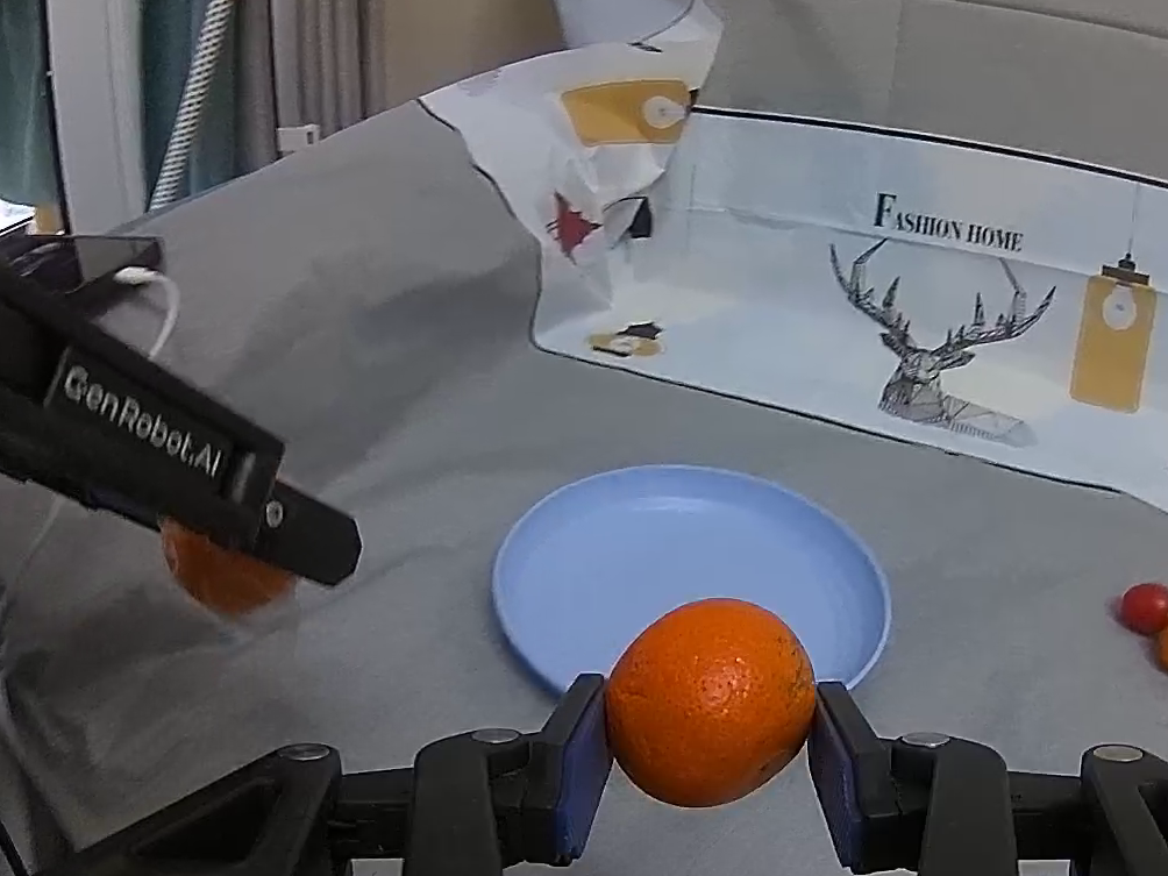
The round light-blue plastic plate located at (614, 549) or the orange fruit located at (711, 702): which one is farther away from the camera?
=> The more distant is the round light-blue plastic plate.
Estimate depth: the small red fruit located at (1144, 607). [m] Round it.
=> Around 0.45 m.
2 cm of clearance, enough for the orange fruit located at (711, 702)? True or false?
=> False
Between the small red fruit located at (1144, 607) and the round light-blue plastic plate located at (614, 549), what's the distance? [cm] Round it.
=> Approximately 30 cm.
